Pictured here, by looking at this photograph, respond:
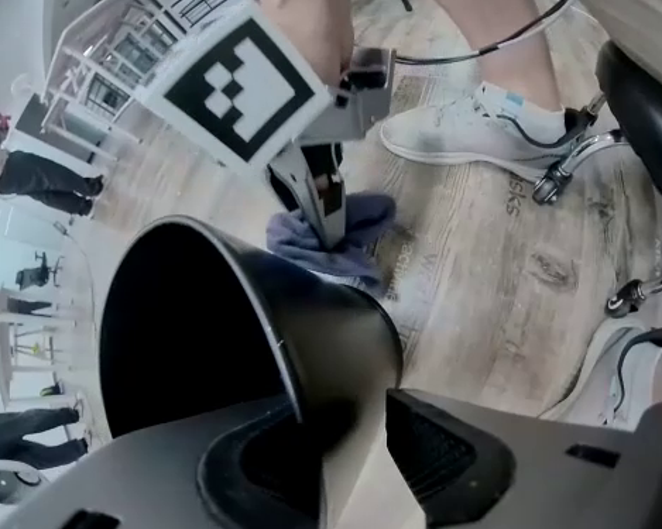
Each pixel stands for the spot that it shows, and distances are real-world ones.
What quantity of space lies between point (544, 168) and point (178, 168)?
98.5 cm

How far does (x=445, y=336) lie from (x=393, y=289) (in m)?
0.098

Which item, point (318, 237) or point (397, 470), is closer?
point (318, 237)

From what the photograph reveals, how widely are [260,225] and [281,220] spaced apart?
0.251 metres

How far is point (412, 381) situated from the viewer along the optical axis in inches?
9.92

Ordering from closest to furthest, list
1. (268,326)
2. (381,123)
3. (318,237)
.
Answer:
(268,326)
(318,237)
(381,123)

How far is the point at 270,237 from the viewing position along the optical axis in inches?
7.63

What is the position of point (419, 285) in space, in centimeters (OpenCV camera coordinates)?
(12.4, 2.9, 28.1)

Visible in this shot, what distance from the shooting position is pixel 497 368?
21.0 centimetres

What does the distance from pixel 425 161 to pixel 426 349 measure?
0.294 m

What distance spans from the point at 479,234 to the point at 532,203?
107 mm

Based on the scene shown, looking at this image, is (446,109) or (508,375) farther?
(446,109)

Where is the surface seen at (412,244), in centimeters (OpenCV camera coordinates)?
(11.9, -3.1, 29.8)

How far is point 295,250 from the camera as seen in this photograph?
193 millimetres

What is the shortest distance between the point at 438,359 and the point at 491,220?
215 millimetres

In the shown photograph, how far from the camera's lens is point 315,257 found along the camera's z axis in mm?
198

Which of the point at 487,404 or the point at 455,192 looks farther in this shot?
the point at 455,192

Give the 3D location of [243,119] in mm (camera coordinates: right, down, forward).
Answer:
(-40, -66, 86)

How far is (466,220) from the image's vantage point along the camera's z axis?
27.4 cm

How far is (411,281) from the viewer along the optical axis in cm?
28.7

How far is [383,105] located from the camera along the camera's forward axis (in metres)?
0.149

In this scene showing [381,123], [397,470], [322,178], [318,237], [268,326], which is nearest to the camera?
[268,326]

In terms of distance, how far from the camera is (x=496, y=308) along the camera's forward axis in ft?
0.757
